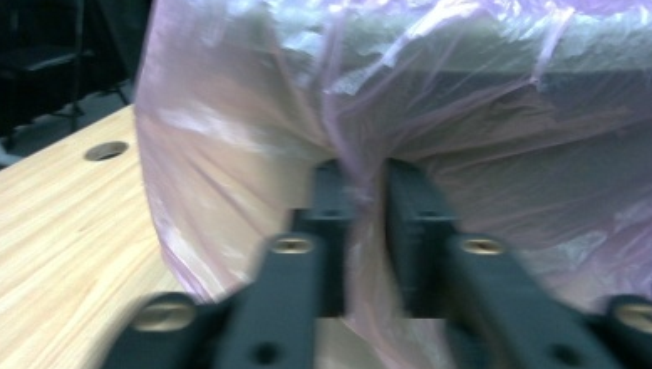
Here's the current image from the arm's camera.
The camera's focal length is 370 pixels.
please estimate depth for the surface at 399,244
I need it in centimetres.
8.5 cm.

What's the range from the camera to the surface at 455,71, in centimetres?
8.7 cm.

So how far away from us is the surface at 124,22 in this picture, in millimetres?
1341 mm.

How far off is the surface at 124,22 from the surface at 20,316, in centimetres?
138.1 cm.

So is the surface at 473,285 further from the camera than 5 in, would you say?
No.

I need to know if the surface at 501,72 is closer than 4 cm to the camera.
No.

